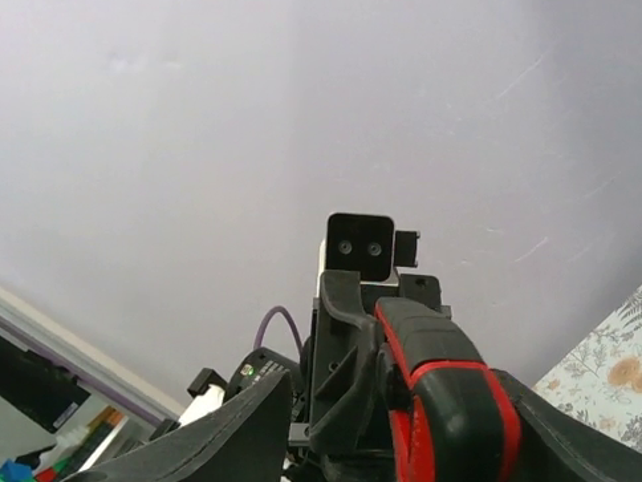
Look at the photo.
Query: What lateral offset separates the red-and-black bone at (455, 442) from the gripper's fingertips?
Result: 1.3 cm right
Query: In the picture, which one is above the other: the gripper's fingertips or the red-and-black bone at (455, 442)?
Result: the gripper's fingertips
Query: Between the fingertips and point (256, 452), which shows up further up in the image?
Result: the fingertips
